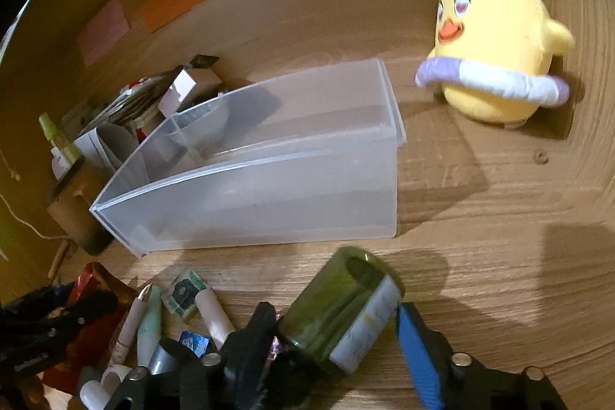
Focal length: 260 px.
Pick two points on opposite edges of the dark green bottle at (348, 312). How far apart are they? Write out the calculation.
Real size ≈ 3.8 cm
Opposite edges: (310, 281), (378, 336)
Size in pixels = √((378 - 310)² + (336 - 281)²) = 87 px
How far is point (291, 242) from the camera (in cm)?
18.0
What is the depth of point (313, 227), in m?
0.164
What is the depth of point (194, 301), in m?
0.156
